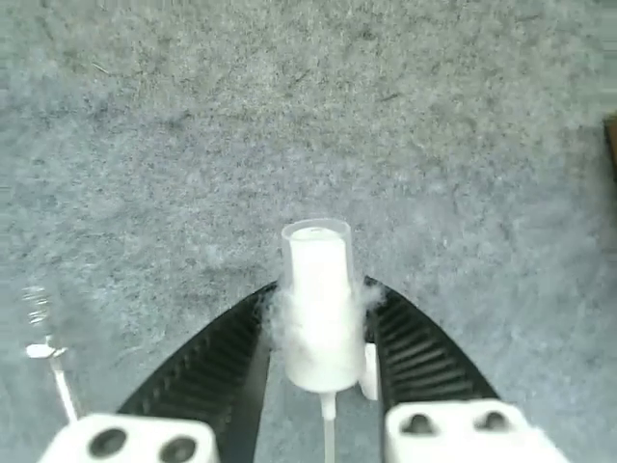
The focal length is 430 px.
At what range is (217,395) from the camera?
0.289ft

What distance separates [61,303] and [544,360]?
24.6 cm

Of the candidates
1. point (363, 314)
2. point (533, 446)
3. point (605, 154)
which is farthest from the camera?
point (605, 154)

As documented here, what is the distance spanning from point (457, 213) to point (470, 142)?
0.113ft

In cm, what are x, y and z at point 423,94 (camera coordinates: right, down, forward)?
(5.3, -6.3, 20.0)

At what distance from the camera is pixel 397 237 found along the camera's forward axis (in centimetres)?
21.2

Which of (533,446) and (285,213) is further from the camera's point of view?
(285,213)

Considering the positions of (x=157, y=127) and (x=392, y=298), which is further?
(x=157, y=127)

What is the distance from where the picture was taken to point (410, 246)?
0.214m

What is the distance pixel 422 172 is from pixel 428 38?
0.194 ft

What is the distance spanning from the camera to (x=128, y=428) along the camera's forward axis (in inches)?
2.93

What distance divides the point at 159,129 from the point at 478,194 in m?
0.152

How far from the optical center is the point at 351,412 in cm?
22.9

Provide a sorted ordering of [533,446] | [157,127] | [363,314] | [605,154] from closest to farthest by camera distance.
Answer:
[533,446], [363,314], [157,127], [605,154]

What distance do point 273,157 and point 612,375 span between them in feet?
0.730

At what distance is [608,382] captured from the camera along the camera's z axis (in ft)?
0.798

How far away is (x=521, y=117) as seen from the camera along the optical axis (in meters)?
0.207

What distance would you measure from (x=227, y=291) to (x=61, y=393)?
9.3 centimetres

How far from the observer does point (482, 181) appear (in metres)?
0.211

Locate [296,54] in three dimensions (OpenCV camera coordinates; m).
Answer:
(-0.005, -0.077, 0.190)

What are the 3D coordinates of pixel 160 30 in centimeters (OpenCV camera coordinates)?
(-6.2, -8.3, 18.2)

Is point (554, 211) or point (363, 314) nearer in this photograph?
point (363, 314)

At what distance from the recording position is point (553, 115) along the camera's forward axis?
0.684 feet
